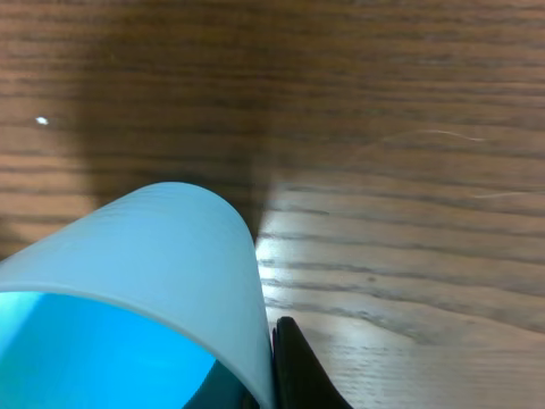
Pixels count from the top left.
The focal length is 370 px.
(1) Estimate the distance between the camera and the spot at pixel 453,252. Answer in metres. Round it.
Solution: I'd estimate 0.15 m.
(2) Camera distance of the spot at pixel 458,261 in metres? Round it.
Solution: Around 0.15 m.
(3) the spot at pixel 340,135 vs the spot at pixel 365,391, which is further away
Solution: The spot at pixel 365,391 sits farther back.
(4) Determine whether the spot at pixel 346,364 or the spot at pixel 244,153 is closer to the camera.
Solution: The closer one is the spot at pixel 244,153.
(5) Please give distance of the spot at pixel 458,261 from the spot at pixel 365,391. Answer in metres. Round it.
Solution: ~0.08 m
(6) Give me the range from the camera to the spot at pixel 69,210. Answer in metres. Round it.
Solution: 0.14 m, roughly.
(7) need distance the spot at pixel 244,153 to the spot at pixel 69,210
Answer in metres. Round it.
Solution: ~0.07 m
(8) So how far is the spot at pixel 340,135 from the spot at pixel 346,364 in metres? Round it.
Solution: It's about 0.10 m.
